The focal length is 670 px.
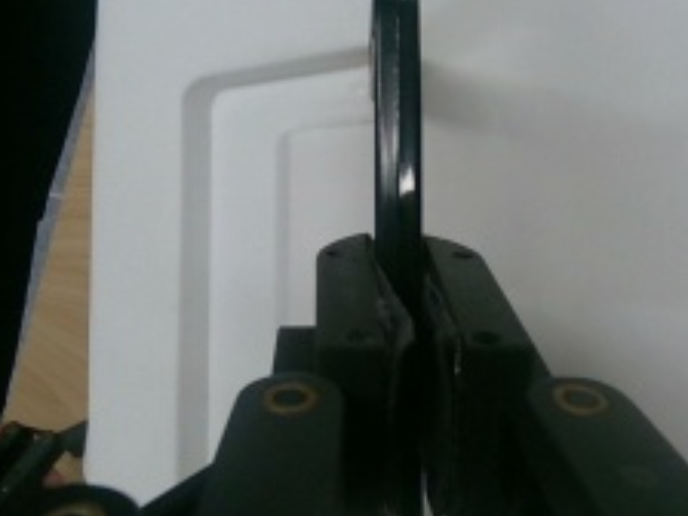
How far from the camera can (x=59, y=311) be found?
50.7 cm

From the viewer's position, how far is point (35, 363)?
1.699ft

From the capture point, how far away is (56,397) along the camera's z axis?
50.0 cm

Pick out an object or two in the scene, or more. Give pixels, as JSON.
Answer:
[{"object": "lid", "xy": [640, 161]}, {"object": "thin handle", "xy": [394, 115]}]

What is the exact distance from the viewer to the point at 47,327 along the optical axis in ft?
1.683
